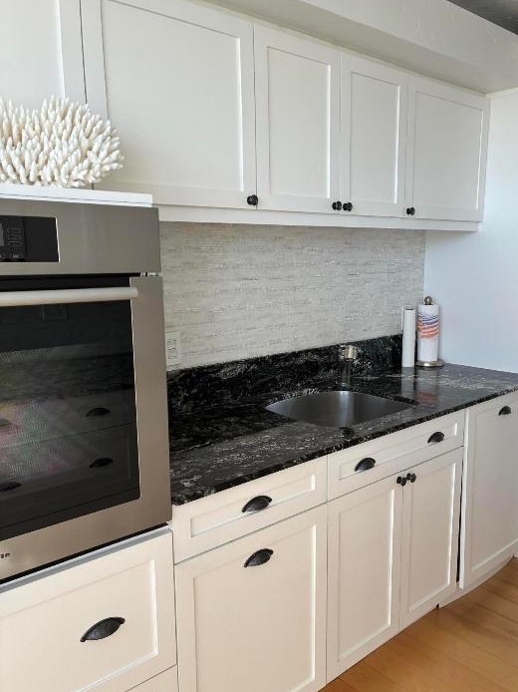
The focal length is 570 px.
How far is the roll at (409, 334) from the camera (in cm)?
277.5
